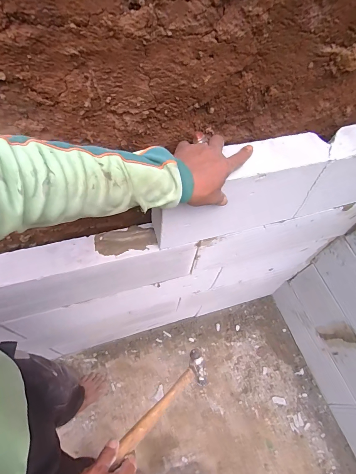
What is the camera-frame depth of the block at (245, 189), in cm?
57.9
